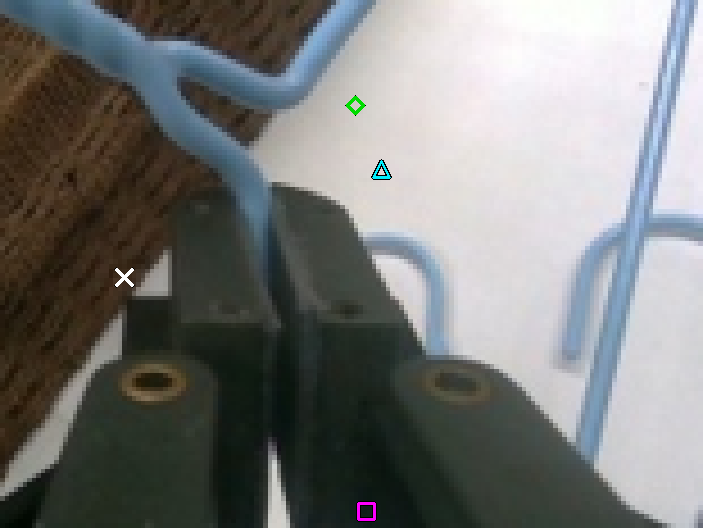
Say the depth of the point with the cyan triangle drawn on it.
32.7 cm
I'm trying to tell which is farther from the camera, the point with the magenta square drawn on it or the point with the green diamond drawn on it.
the point with the green diamond drawn on it
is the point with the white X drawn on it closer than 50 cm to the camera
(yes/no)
yes
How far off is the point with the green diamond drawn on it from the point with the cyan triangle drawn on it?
3.9 cm
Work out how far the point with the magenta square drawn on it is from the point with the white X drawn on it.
25.1 cm
